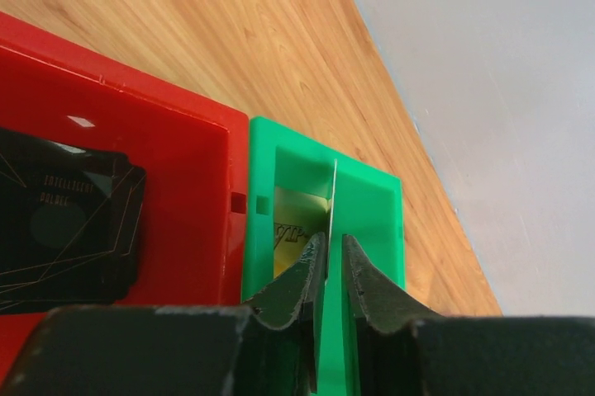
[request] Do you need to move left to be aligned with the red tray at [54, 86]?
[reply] Yes.
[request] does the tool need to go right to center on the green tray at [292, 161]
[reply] No.
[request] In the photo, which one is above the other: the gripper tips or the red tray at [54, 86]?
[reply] The red tray at [54, 86].
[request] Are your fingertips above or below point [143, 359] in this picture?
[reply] Above.
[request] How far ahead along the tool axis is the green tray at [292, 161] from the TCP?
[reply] 3.3 cm.
